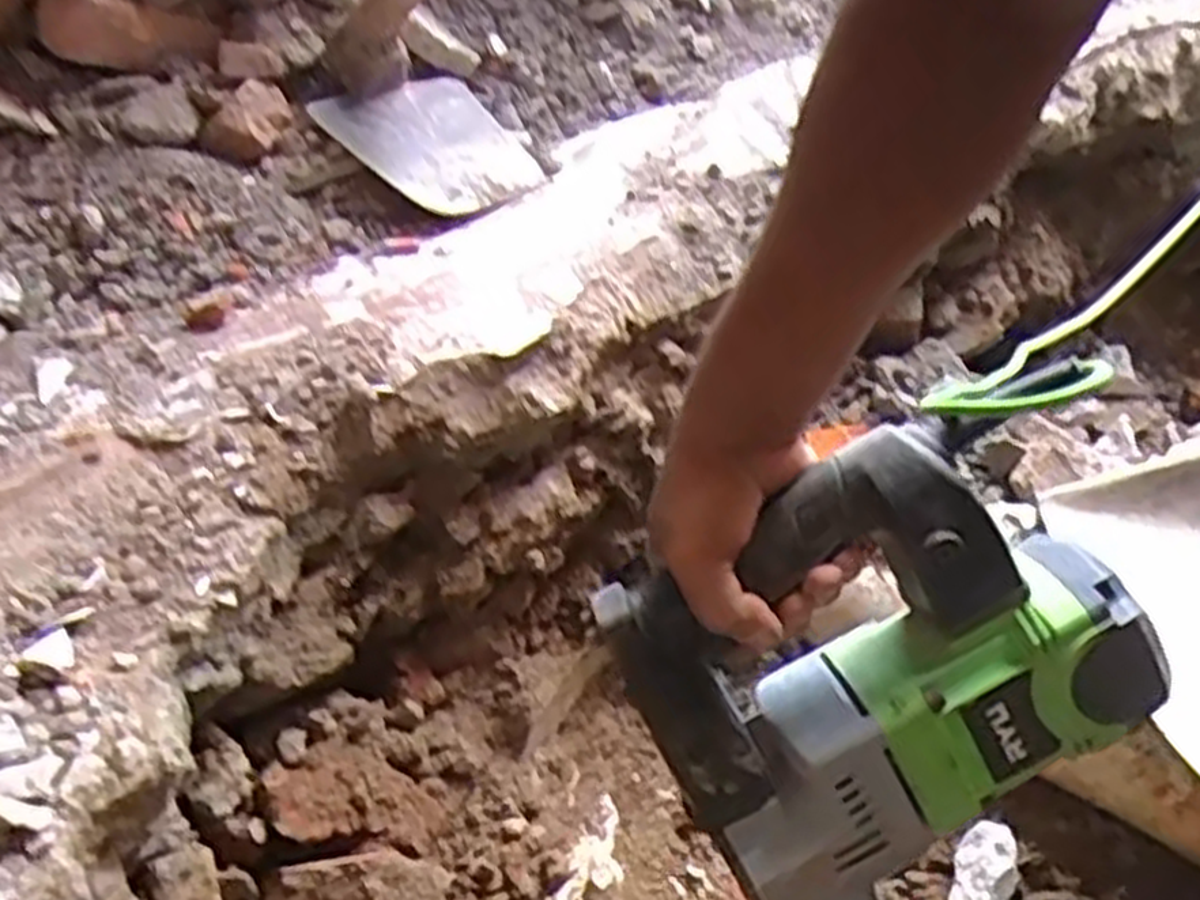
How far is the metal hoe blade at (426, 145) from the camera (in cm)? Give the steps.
Endpoints: (307, 106), (544, 180)
True size ≈ 20.0 cm
Apparent size = √((544 − 307)² + (180 − 106)²) = 248 px
Focal length ≈ 1050 px
Depth = focal length × true size / apparent size = 1050 × 20.0 / 248 = 84.7 cm
